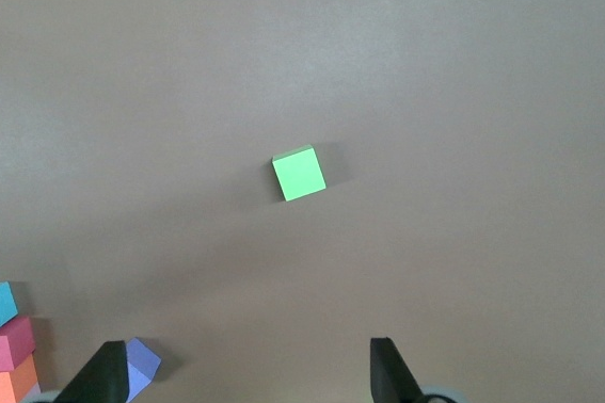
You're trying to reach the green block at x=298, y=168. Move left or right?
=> right
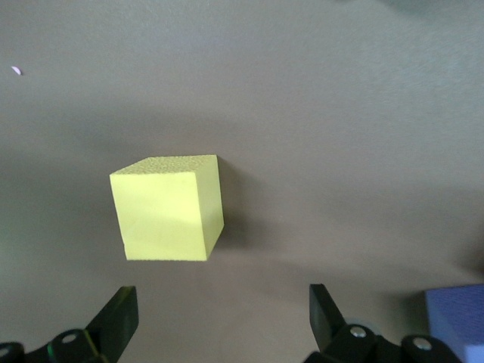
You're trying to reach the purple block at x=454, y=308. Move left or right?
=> right
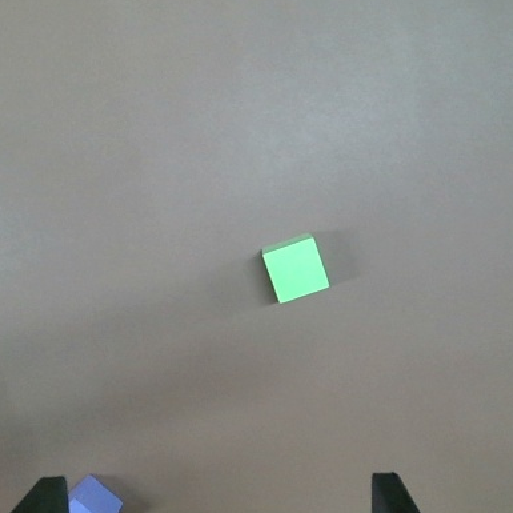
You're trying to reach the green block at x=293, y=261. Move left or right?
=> right
